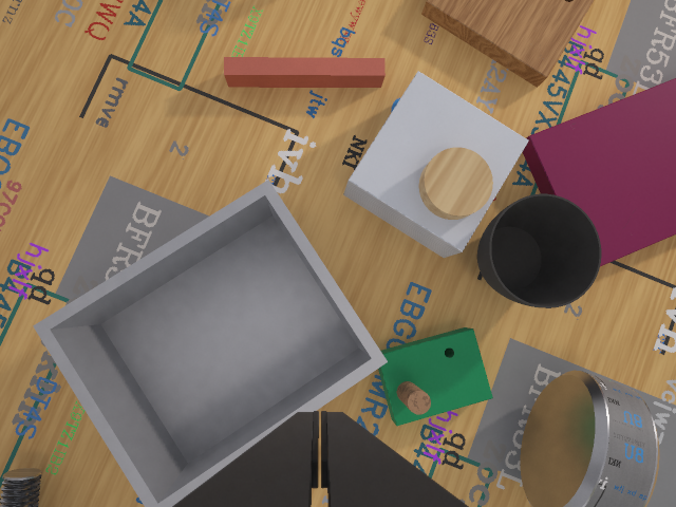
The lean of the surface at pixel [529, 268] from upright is 90 degrees.
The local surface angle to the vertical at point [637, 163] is 90 degrees.
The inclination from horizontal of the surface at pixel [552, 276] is 74 degrees.
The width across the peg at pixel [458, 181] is 3.9 centimeters.
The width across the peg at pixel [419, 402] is 1.3 centimeters.
